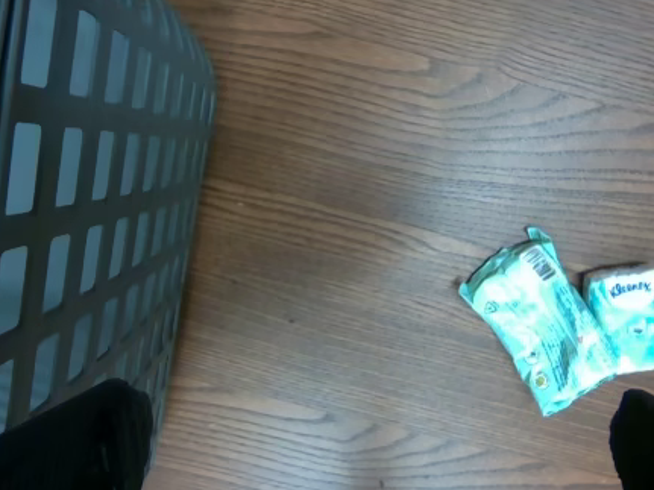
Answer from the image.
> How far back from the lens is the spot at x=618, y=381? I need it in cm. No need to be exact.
It's 37 cm away.
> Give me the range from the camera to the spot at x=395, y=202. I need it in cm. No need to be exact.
About 37 cm.
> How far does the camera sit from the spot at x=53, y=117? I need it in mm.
152 mm, roughly.
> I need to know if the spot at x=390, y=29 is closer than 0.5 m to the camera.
Yes.
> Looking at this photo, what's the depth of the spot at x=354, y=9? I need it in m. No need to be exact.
Roughly 0.35 m.
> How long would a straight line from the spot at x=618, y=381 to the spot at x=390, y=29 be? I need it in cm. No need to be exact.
Close to 32 cm.
